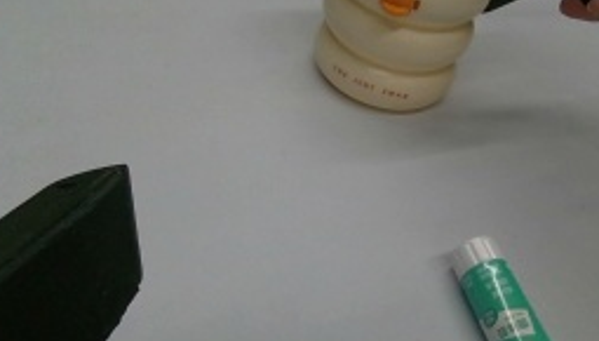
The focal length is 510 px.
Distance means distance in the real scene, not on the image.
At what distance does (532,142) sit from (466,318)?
0.165m

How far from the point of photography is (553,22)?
496 millimetres

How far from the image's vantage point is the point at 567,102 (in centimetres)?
39.6

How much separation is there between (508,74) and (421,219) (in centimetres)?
19.6

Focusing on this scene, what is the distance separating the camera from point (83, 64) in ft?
1.074

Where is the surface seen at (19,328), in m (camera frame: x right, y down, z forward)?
(-0.034, 0.019, 0.065)

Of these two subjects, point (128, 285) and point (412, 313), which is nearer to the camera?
point (128, 285)

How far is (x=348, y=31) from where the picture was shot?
31.6 cm

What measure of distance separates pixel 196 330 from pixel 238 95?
0.161 m

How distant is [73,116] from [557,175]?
0.993 feet

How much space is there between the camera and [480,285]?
234 millimetres

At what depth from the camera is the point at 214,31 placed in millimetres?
378

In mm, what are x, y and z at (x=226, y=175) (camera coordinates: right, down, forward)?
(-39, 3, 283)

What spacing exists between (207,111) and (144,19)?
105mm

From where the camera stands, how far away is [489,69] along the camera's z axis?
40.9 centimetres

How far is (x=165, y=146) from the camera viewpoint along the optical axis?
291 mm

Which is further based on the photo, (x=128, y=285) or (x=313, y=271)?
(x=313, y=271)

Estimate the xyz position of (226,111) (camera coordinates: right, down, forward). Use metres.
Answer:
(-0.043, -0.036, 0.319)

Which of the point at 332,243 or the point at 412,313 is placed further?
the point at 332,243

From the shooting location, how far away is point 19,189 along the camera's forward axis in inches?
10.06

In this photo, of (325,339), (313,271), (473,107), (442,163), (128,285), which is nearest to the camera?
(128,285)

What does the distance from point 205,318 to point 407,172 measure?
14.9 centimetres

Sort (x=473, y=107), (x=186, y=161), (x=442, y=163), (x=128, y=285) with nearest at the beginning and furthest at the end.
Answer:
(x=128, y=285), (x=186, y=161), (x=442, y=163), (x=473, y=107)
